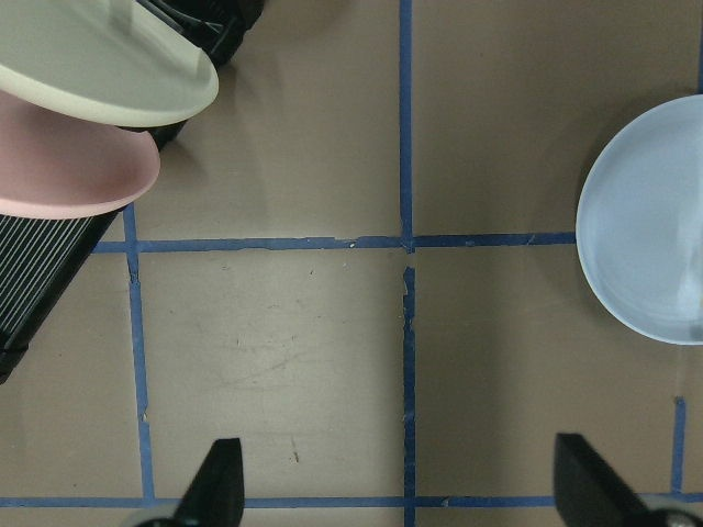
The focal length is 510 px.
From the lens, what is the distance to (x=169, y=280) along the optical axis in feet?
1.474

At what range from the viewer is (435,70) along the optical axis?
0.423 m

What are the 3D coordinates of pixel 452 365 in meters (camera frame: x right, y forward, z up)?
(0.087, 0.453, -0.089)

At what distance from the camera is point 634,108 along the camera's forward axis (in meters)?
0.424

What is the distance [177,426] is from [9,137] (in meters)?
0.276

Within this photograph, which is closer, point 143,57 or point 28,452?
point 143,57

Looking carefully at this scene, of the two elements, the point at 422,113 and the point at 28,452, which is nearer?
the point at 422,113

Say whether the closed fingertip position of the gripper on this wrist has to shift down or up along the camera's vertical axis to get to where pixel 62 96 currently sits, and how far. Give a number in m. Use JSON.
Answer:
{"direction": "up", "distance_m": 0.142}

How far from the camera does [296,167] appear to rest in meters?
0.435

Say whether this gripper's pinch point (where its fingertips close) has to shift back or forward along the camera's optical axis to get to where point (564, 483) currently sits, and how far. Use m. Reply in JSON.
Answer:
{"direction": "back", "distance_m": 0.021}

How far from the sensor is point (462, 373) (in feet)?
1.490

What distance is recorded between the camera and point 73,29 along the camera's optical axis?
315 mm

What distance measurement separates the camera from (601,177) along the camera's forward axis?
16.68 inches

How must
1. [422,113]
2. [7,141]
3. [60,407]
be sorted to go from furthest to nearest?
[60,407] → [422,113] → [7,141]

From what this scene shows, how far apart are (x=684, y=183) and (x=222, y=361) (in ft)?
1.403

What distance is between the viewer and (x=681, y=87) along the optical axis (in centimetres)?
42.1

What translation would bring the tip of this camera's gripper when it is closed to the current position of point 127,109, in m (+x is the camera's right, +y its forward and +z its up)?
(-0.137, 0.119, 0.143)

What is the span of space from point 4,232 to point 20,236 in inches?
0.52

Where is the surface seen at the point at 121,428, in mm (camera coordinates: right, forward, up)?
(-214, 467, -150)

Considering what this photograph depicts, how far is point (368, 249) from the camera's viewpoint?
0.442 metres

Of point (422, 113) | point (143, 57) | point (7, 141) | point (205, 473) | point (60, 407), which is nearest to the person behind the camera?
point (205, 473)

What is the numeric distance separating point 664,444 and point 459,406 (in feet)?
0.618

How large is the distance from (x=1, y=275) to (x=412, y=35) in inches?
15.36

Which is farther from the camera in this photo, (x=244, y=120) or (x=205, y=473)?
(x=244, y=120)

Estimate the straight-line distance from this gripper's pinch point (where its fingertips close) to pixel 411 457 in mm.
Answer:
328

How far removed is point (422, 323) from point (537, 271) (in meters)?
0.109

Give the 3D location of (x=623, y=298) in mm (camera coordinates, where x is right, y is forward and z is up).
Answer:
(230, 436, -28)
